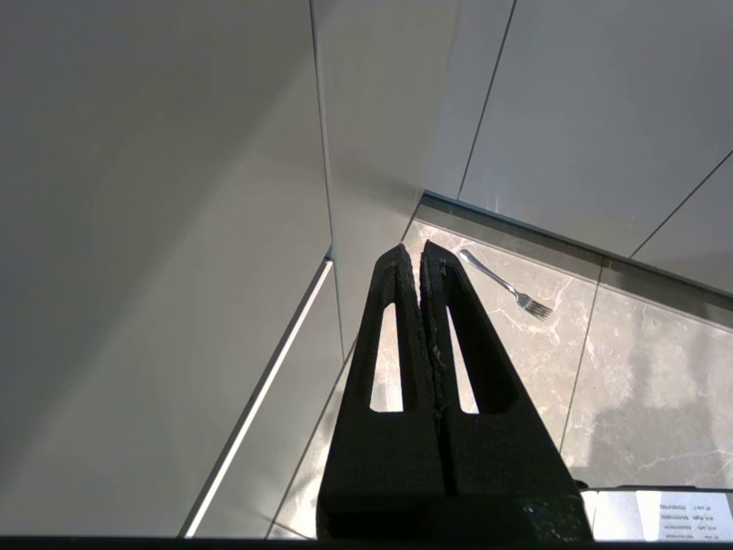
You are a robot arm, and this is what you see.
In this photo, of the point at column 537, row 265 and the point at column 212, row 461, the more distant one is the point at column 537, row 265.
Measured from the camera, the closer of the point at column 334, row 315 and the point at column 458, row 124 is the point at column 334, row 315.
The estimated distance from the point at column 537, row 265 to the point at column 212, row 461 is 78.4 centimeters.
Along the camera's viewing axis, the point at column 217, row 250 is 26.1 centimeters out.
